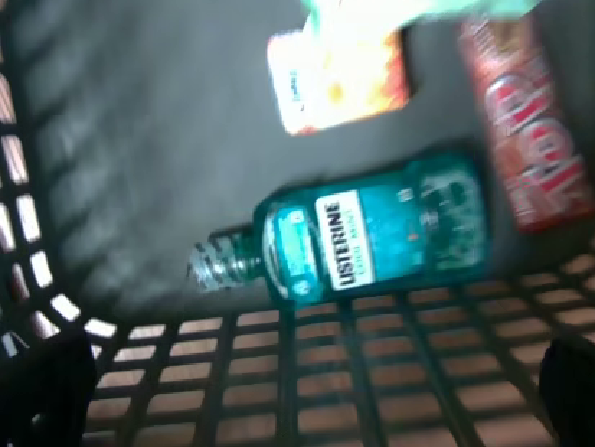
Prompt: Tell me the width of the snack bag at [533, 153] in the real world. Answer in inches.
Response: 1.7

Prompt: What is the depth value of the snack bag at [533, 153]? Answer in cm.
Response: 28.7

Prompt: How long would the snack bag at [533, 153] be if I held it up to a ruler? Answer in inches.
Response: 5.1

